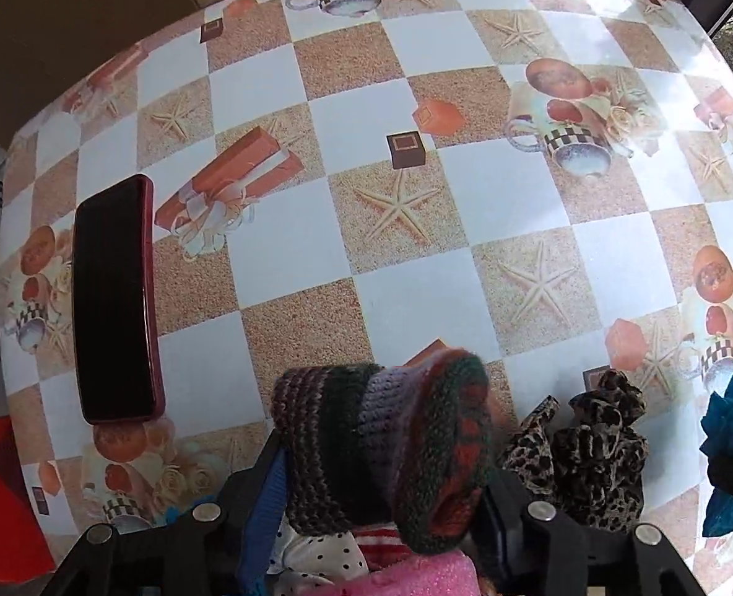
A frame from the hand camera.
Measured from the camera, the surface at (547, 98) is 21.1 cm away.
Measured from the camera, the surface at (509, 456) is 14.9 cm away.
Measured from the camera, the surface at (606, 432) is 14.0 cm away.
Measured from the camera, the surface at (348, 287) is 20.3 cm away.
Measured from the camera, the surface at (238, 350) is 20.3 cm away.
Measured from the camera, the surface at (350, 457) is 9.1 cm away.
